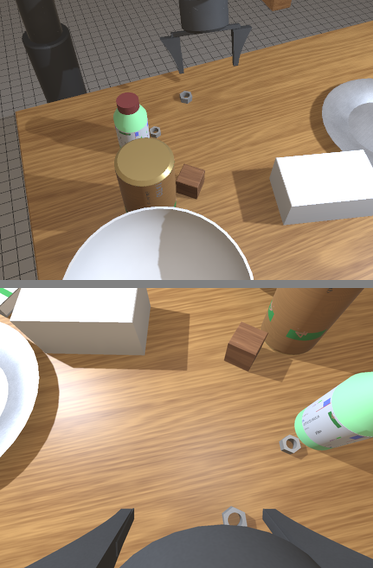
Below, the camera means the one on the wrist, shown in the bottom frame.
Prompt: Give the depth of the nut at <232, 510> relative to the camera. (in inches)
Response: 7.0 inches

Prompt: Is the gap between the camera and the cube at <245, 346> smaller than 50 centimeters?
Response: yep

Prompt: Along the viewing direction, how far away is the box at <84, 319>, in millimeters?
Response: 191 millimeters

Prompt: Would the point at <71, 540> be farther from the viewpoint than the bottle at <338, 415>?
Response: yep

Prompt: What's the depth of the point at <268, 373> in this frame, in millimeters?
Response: 226 millimeters

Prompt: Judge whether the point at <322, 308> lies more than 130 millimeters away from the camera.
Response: yep

